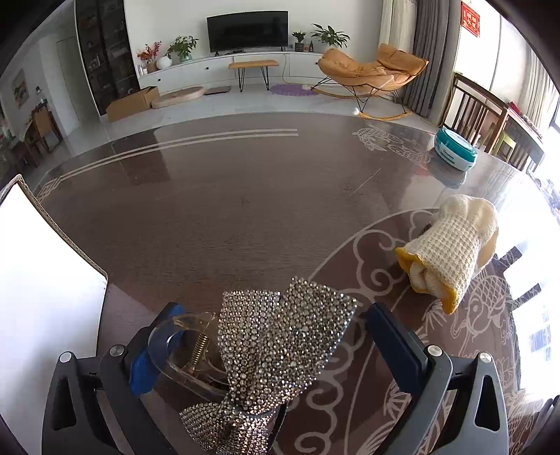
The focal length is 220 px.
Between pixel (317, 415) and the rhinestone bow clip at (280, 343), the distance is three inches.
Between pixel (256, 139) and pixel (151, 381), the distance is nine inches.
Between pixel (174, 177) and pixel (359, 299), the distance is seven inches.
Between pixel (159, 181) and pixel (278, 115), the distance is seven inches.
